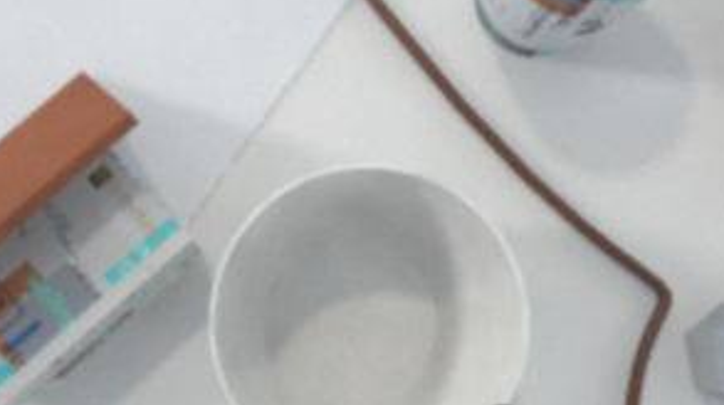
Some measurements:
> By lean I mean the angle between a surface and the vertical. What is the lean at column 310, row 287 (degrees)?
Around 90 degrees
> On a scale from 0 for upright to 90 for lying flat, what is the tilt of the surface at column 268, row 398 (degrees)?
Around 15 degrees
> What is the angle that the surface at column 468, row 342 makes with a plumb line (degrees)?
Around 15 degrees
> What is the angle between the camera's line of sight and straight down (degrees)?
Around 12 degrees
